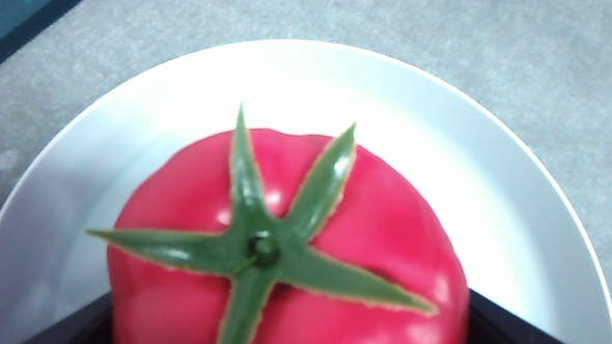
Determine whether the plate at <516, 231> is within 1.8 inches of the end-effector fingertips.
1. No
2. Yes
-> 1
